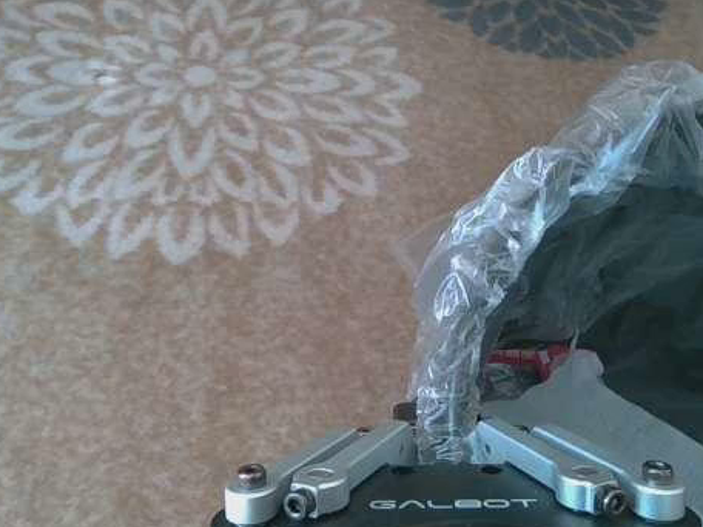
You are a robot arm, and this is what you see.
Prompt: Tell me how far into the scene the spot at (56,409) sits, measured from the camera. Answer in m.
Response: It's about 0.45m away.

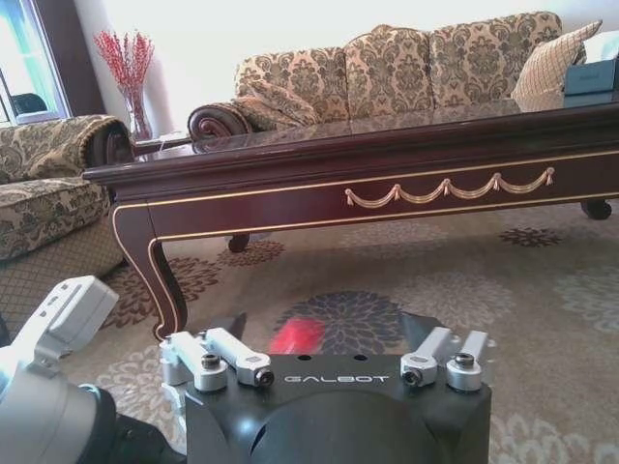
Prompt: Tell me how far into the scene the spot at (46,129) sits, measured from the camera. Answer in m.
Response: It's about 1.58m away.

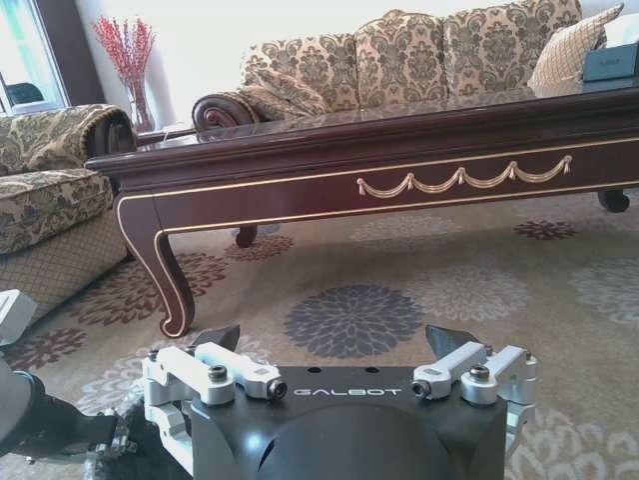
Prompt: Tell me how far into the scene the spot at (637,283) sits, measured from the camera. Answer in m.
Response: It's about 1.02m away.

